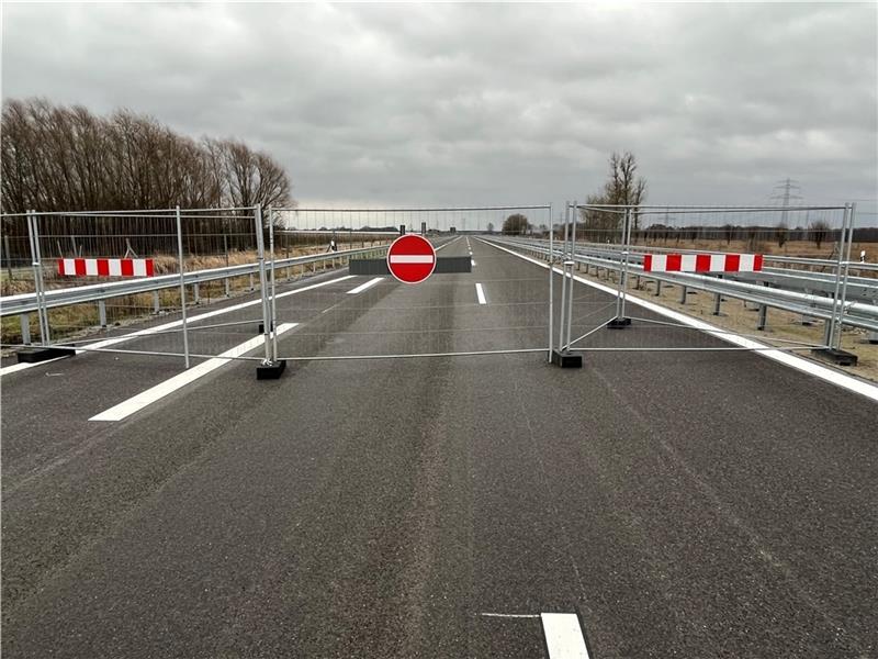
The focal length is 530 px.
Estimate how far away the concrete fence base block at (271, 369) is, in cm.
687.5
